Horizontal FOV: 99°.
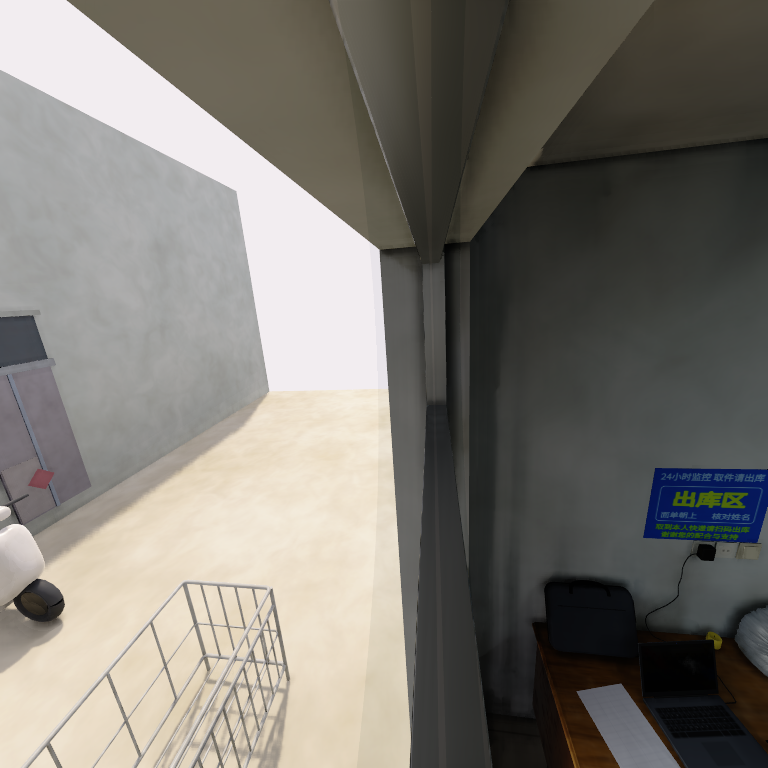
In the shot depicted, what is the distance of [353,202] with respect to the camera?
0.426 metres

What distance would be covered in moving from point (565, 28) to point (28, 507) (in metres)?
5.793

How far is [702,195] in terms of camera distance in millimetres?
1148

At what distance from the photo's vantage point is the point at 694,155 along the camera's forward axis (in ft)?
3.677

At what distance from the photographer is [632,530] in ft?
5.002

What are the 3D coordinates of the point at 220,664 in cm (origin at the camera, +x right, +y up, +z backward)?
(-117.6, -201.7, -234.1)

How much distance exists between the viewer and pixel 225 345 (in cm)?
750.5

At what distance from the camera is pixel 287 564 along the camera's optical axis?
319.0cm

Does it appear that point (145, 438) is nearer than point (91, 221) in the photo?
No

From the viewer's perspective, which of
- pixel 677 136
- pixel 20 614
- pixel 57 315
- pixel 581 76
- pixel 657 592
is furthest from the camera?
pixel 57 315

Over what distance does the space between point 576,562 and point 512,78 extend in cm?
197.9

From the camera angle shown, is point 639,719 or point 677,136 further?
point 639,719

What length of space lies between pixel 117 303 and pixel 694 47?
638.2 centimetres

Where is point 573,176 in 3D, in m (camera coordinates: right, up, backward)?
(0.690, 0.756, -1.185)

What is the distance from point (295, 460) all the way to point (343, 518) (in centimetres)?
177.6

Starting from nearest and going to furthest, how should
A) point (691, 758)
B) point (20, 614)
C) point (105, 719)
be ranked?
point (691, 758), point (105, 719), point (20, 614)

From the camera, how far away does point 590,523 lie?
5.069 ft

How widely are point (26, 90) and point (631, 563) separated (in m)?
7.385

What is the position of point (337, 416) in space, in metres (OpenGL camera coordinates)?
(-1.012, -0.707, -7.085)

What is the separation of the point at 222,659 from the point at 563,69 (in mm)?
3349

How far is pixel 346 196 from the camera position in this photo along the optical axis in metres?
0.399

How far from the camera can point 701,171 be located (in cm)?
113.0
